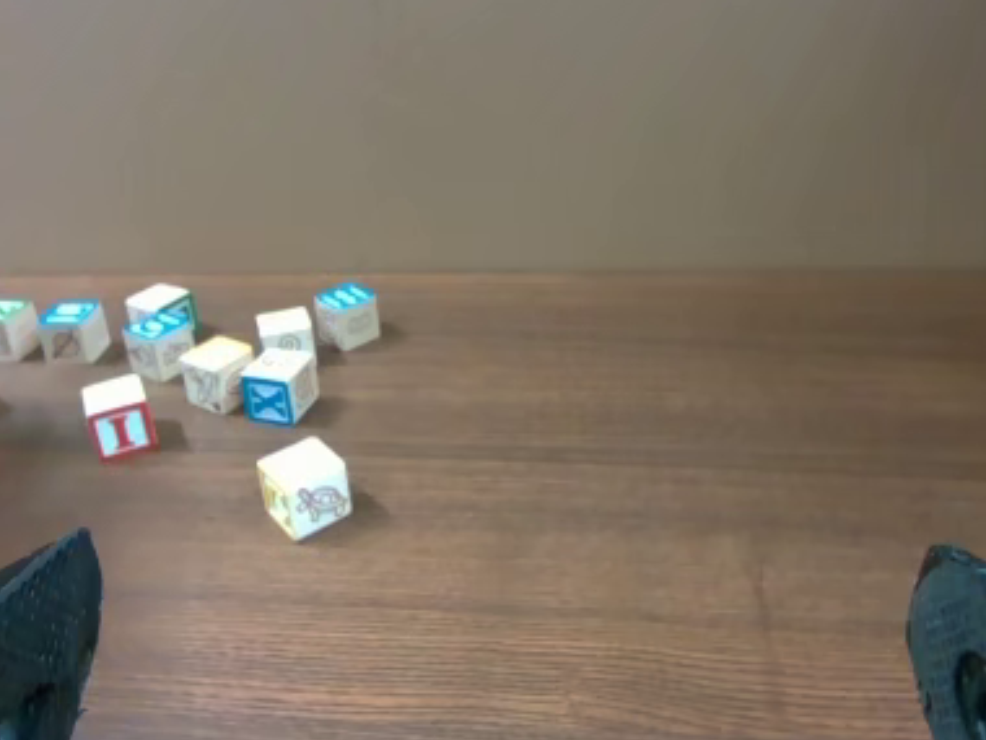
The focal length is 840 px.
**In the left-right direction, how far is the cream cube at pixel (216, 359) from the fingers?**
Left: 16.5 cm

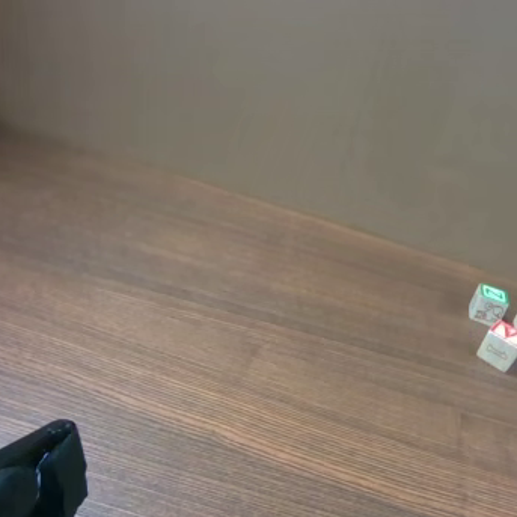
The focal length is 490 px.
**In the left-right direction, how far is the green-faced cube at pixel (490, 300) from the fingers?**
Right: 16.5 cm

